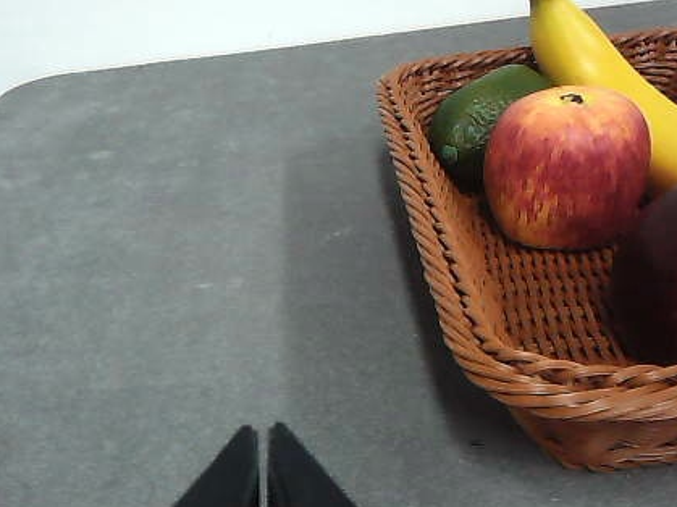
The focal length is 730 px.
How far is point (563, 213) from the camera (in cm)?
32.0
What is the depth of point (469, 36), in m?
0.667
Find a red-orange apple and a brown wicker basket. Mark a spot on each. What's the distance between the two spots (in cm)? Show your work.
Red-orange apple: pixel (569, 147), depth ≈ 30.7 cm
Brown wicker basket: pixel (522, 310), depth ≈ 31.0 cm
Gap across the image ≈ 7.1 cm
Depth gap = 31.0 - 30.7 = 0.3 cm
Total distance = √(gap across the image² + depth gap²) = √(7.1² + 0.3²) = 7.1 cm
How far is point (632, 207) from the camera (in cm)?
32.3
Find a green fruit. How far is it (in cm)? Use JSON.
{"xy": [466, 117], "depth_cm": 37.7}
